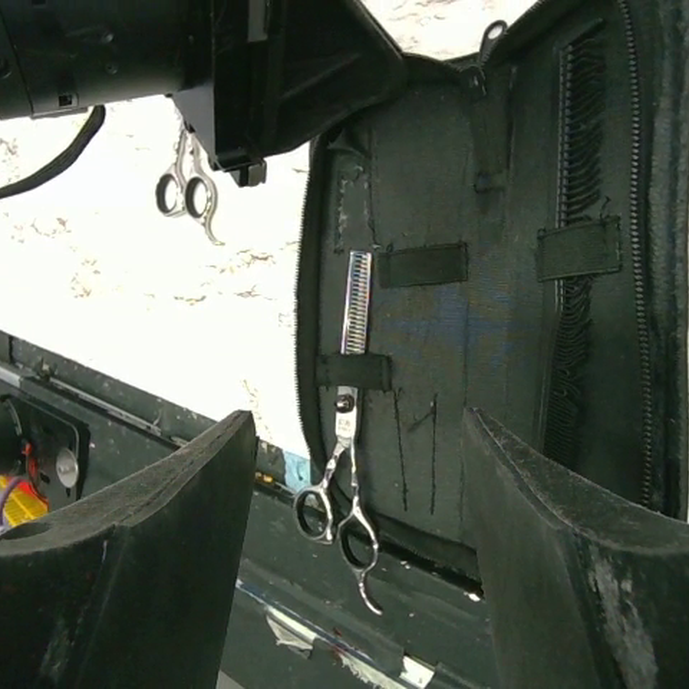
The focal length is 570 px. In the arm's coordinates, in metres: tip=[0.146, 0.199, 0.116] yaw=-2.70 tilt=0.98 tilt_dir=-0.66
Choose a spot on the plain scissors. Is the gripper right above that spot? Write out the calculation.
Plain scissors: at (185, 185)
Spot straight below the gripper: (497, 388)
Error right in the image ≈ -0.198 m
Error up in the image ≈ 0.112 m
Image right, in the arm's axes = (cos(yaw), sin(yaw)) = (cos(-2.70), sin(-2.70)) = (-0.904, -0.427)
Image up, in the arm's axes = (-sin(yaw), cos(yaw)) = (0.427, -0.904)
Move = error right × image right + error up × image up = -0.198 × (-0.904, -0.427) + 0.112 × (0.427, -0.904) = (0.227, -0.017) m
New position = tip + move = (0.146, 0.199) + (0.227, -0.017) = (0.373, 0.182) m
Distance to move = √(0.227² + (-0.017)²) = 0.228 m
Lined up (within 0.02 m)? 0.228 ≥ 0.02, so no
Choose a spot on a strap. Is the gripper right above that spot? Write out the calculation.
Strap: at (422, 266)
Spot straight below the gripper: (497, 388)
Error right in the image ≈ -0.034 m
Error up in the image ≈ 0.052 m
Image right, in the arm's axes = (cos(yaw), sin(yaw)) = (cos(-2.70), sin(-2.70)) = (-0.904, -0.427)
Image up, in the arm's axes = (-sin(yaw), cos(yaw)) = (0.427, -0.904)
Move = error right × image right + error up × image up = -0.034 × (-0.904, -0.427) + 0.052 × (0.427, -0.904) = (0.053, -0.032) m
New position = tip + move = (0.146, 0.199) + (0.053, -0.032) = (0.199, 0.167) m
Distance to move = √(0.053² + (-0.032)²) = 0.062 m
Lined up (within 0.02 m)? 0.062 ≥ 0.02, so no
